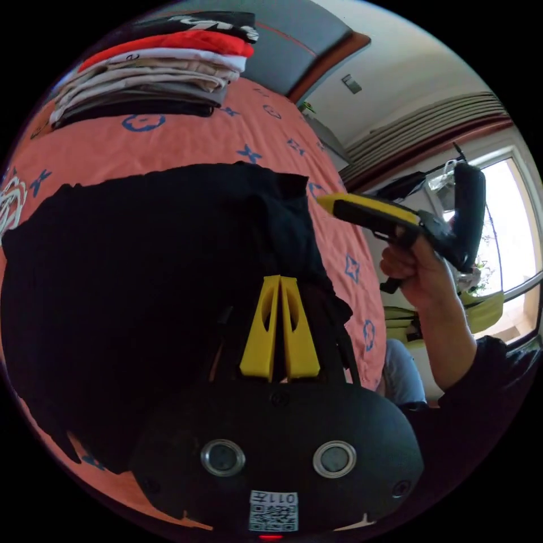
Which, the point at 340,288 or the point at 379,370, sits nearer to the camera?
the point at 340,288

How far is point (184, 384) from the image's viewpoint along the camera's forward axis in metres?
0.102

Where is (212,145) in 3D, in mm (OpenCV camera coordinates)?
(-88, -191, 177)

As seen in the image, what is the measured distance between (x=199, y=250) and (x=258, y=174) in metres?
0.128

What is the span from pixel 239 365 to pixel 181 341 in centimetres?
7.7

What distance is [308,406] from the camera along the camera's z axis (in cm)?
4.3

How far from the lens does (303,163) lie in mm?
303

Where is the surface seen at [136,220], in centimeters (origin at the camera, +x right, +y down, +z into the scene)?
(-11.9, -4.7, 10.3)

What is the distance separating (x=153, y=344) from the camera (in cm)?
9.7

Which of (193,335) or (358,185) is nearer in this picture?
(193,335)

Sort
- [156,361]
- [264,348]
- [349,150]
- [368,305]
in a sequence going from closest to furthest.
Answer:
1. [264,348]
2. [156,361]
3. [368,305]
4. [349,150]

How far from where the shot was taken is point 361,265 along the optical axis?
32.5cm

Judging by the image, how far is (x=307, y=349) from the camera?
0.226ft

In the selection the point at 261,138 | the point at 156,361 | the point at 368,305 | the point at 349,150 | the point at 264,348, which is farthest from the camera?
the point at 349,150

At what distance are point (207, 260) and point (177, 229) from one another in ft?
0.131

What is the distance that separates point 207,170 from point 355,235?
0.337m

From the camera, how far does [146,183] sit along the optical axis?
110 millimetres

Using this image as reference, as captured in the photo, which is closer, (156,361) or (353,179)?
(156,361)

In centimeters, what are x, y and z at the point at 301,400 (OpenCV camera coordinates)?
(1.0, 4.4, 4.5)

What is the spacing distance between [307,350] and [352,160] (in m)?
1.528

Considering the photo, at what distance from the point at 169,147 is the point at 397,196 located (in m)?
1.129

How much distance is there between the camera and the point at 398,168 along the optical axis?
2.561 ft

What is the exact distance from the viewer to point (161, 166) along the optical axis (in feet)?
0.428
